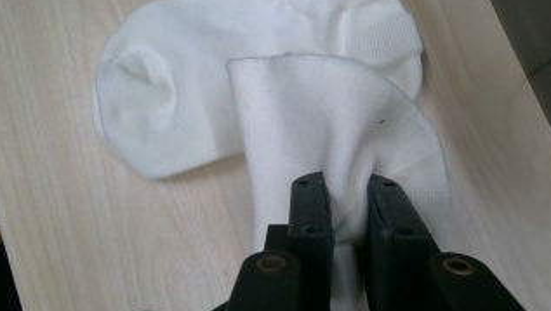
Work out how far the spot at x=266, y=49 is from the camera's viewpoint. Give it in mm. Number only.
181

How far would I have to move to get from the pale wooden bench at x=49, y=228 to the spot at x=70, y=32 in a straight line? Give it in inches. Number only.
3.7

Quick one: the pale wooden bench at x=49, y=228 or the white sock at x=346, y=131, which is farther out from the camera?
pale wooden bench

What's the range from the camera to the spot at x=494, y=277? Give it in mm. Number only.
61

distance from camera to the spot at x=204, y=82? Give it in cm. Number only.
18.2

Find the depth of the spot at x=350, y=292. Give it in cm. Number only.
9.1

